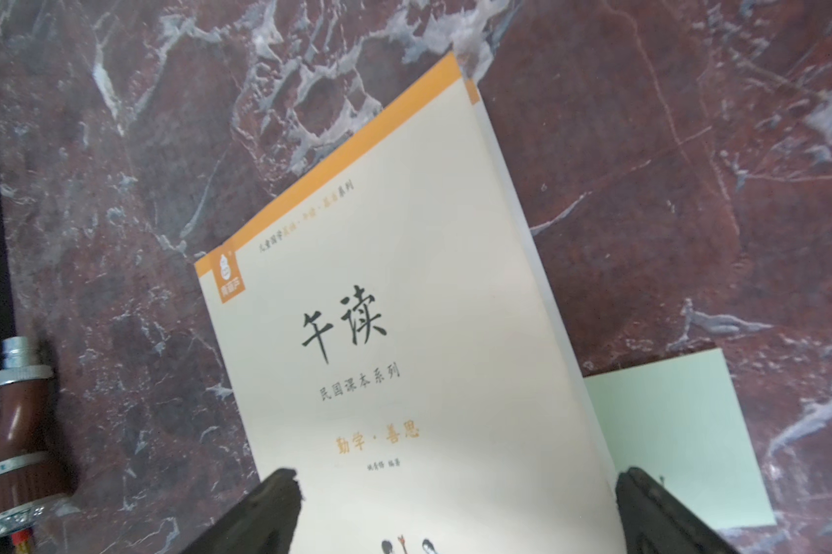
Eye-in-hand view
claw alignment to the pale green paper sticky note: 70 mm to the right, 5 mm up
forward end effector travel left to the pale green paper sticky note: 18 mm
